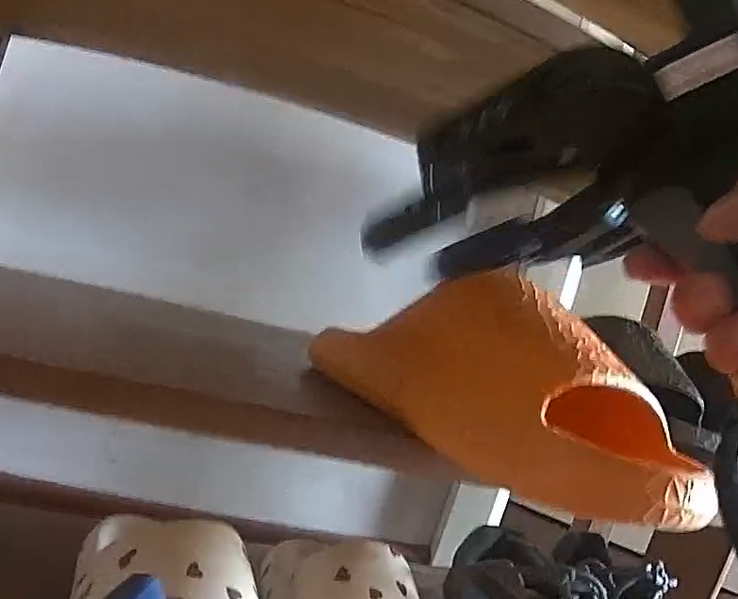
Query: So how far is the surface at x=427, y=493 from the surface at x=462, y=363?
Result: Approx. 18.6 inches.
Query: If I'm looking through this camera, how far away is the surface at x=130, y=400?
Result: Approx. 9.5 inches.
Query: Which is at less depth: the surface at x=462, y=363 or the surface at x=427, y=493?
Result: The surface at x=462, y=363.
Query: How far from the camera would you say the surface at x=202, y=512 is?
Result: Approx. 25.0 inches.
